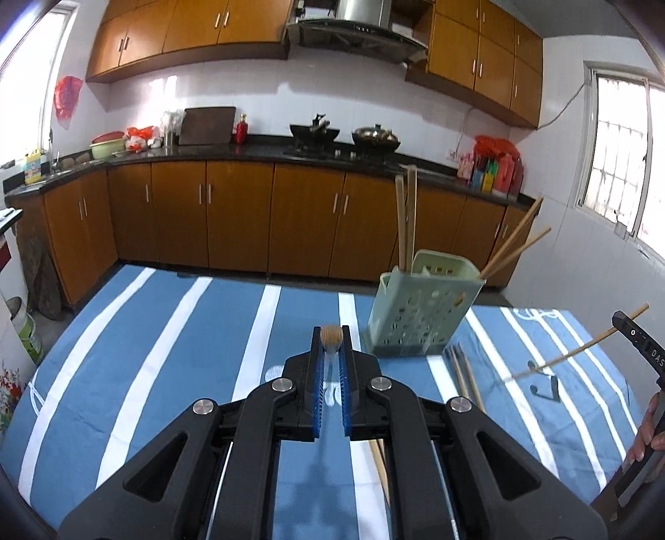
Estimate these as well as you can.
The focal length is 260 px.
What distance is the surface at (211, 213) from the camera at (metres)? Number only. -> 1.32
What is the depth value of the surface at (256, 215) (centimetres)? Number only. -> 136
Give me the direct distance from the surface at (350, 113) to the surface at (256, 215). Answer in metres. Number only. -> 1.03
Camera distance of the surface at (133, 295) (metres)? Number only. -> 0.35
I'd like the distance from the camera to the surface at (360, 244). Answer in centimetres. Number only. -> 152
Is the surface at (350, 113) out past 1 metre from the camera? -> Yes.
